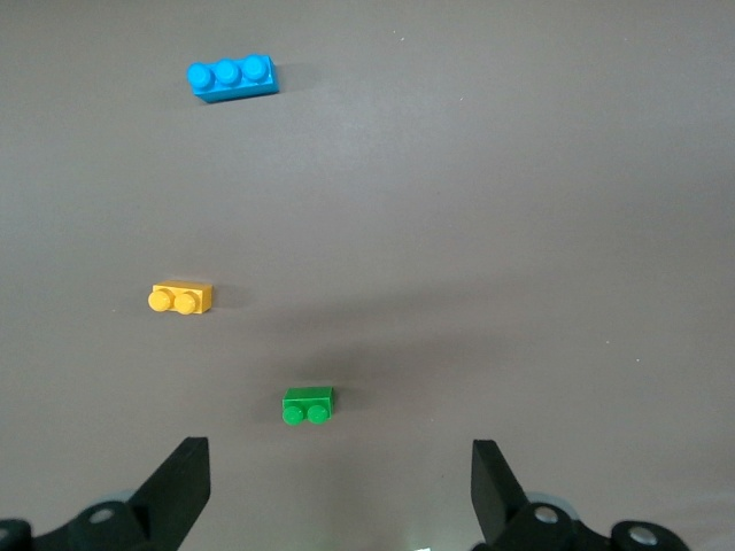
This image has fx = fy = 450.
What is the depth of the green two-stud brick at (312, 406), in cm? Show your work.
Physical size ≈ 6.5 cm
Opposite edges: (283, 406), (332, 406)
Size in pixels = 332 - 283 = 49 px
Depth = focal length * physical size / size in pixels = 450 * 6.5 / 49 = 59.7 cm
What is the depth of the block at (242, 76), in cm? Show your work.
Physical size ≈ 9.9 cm
Opposite edges: (189, 84), (276, 72)
Size in pixels = sqrt((276 - 189)^2 + (84 - 72)^2) = 88 px
Depth = focal length * physical size / size in pixels = 450 * 9.9 / 88 = 50.6 cm
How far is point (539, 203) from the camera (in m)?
0.58
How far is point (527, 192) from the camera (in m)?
0.57
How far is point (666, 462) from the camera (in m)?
0.65
